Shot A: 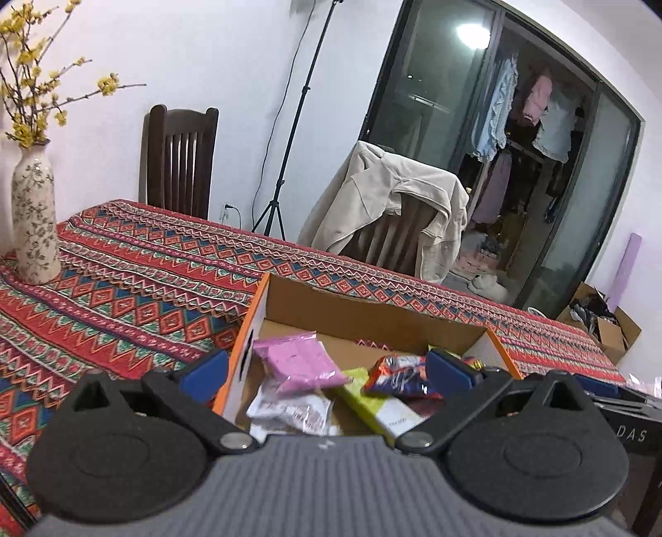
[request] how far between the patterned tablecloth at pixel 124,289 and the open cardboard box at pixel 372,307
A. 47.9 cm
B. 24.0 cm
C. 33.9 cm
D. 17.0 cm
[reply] C
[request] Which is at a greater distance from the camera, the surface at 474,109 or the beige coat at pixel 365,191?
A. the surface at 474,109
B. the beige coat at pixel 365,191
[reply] A
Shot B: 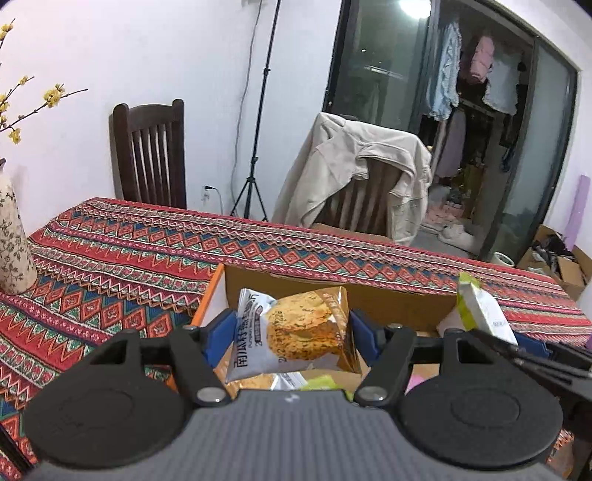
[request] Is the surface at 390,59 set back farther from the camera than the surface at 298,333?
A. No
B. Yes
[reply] B
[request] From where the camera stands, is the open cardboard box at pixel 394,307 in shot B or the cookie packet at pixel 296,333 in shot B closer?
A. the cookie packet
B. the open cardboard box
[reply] A
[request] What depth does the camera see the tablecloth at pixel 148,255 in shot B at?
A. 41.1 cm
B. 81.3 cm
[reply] A
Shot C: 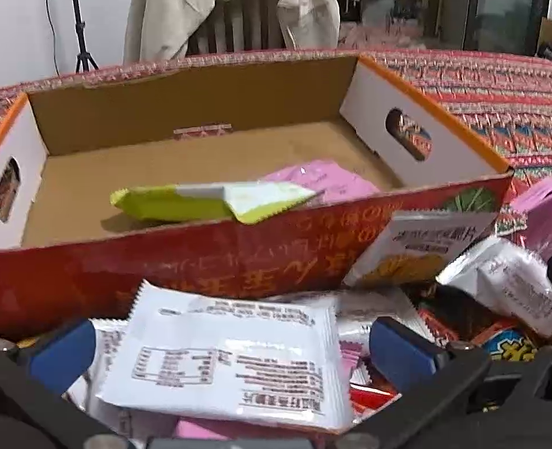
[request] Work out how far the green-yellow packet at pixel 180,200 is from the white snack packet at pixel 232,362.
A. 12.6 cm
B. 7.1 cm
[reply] A
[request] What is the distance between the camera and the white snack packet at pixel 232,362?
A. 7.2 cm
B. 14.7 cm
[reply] B
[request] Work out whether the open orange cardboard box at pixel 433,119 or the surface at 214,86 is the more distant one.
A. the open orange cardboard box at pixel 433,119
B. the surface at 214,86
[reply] B
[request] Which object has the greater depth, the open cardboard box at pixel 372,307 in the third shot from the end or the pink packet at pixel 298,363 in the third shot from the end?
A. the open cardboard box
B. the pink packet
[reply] A
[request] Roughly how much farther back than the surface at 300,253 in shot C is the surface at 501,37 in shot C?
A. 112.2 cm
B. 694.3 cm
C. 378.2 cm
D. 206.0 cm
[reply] D
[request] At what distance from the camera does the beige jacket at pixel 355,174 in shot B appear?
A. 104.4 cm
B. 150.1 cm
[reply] A
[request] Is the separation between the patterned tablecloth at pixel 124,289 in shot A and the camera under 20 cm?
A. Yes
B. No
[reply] B
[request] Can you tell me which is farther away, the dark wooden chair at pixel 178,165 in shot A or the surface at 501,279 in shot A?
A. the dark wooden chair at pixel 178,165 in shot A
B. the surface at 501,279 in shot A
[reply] B
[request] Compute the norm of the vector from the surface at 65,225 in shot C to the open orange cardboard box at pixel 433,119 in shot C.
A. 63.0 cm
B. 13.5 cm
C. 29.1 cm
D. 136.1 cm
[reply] C
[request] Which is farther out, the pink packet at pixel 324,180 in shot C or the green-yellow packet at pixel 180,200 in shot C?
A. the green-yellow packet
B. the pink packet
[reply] B
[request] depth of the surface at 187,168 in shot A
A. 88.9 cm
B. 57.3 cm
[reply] A
